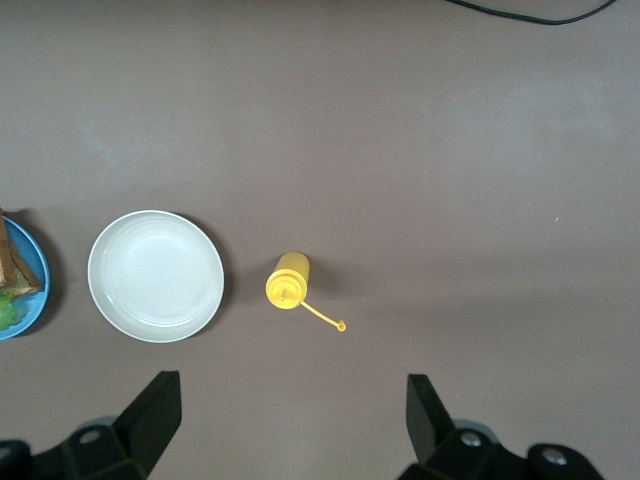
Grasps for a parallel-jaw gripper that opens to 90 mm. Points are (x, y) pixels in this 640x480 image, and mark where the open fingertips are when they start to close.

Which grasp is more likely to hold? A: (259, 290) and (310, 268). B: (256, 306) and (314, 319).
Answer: A

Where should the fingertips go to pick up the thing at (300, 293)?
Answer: [[292, 311], [310, 263]]

